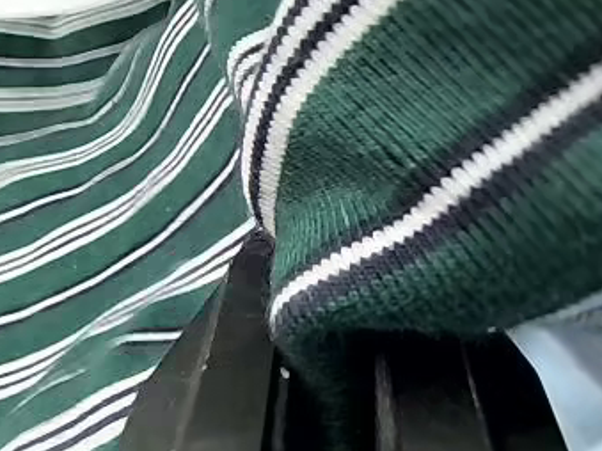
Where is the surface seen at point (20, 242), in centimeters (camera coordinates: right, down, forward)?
(-10.8, 0.6, 21.0)

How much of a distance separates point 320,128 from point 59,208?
0.185 meters

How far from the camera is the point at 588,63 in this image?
4.9cm

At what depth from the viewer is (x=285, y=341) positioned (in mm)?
62

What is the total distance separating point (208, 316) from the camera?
0.070m

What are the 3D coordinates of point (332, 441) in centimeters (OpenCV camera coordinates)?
(0.4, 2.7, 6.9)

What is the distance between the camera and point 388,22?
0.053 metres

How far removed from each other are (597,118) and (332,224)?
2.8 cm

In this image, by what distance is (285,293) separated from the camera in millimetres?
61

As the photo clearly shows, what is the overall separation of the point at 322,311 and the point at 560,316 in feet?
0.085

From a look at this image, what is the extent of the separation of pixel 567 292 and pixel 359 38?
3.3cm

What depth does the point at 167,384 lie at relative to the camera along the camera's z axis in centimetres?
6.3

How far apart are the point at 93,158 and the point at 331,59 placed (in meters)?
0.190

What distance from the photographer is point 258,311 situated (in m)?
0.070

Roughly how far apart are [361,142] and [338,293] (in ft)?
0.053

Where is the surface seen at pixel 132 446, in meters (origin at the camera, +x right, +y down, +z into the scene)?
(-0.018, 0.023, 0.059)

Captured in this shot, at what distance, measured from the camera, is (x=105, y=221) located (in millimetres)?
201

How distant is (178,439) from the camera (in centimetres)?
5.8
